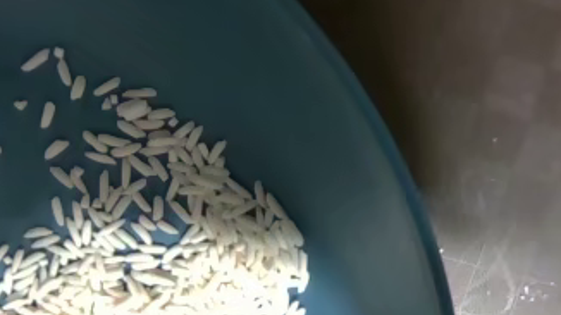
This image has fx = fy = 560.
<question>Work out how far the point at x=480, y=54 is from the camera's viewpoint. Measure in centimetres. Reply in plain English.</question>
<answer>From the viewpoint of this photo, the point at x=480, y=54 is 12.6 cm away.</answer>
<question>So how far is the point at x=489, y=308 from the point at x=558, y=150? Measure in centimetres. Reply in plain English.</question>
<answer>The direct distance between the point at x=489, y=308 and the point at x=558, y=150 works out to 4.2 cm.</answer>
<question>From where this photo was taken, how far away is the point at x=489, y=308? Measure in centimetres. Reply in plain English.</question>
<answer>Relative to the camera, the point at x=489, y=308 sits at a depth of 13.6 cm.</answer>
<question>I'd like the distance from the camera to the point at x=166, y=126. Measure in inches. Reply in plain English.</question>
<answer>From where the picture was taken, the point at x=166, y=126 is about 5.0 in away.</answer>
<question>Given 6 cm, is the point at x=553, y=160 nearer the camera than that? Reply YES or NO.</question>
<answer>NO</answer>
